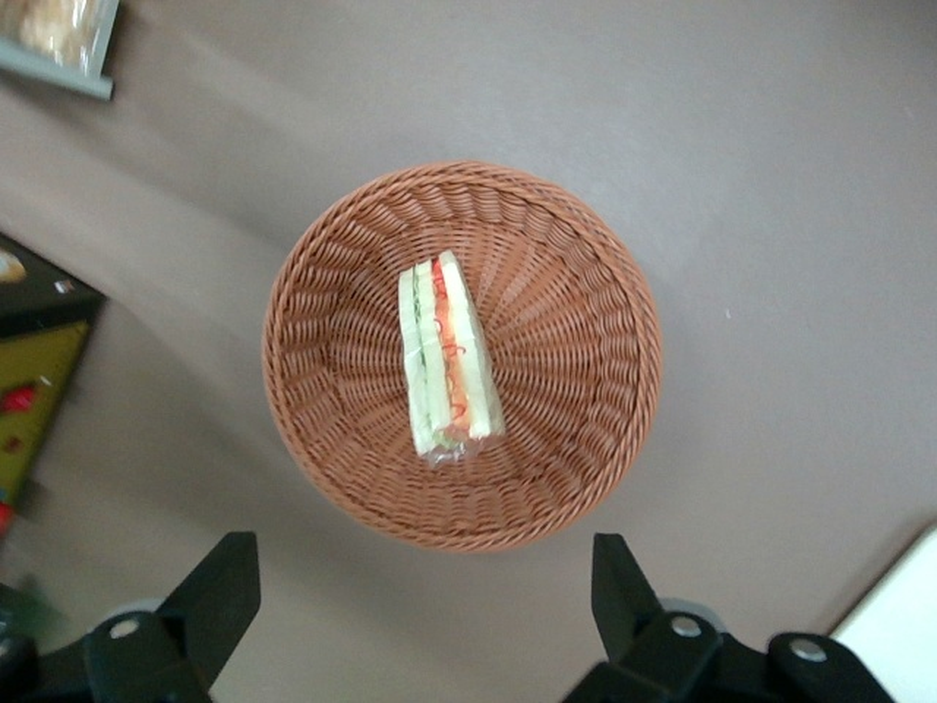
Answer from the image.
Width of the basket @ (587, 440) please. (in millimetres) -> 292
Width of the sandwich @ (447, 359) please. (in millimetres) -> 56
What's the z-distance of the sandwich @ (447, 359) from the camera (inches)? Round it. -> 15
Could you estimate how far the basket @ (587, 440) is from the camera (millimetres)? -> 450
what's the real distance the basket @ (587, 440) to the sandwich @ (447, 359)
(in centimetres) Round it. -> 15
